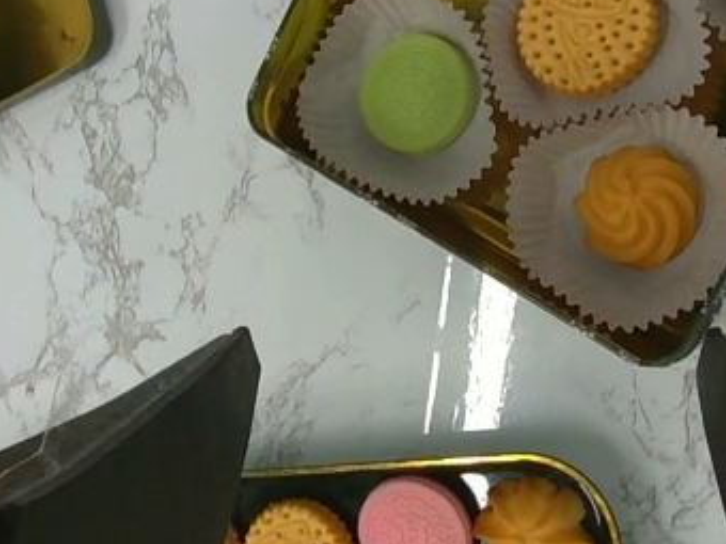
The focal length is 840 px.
Not the length, the width: how wide is the orange swirl at x=639, y=203 (cm)? Tell me briefly.
About 3.9 cm, judging by the image.
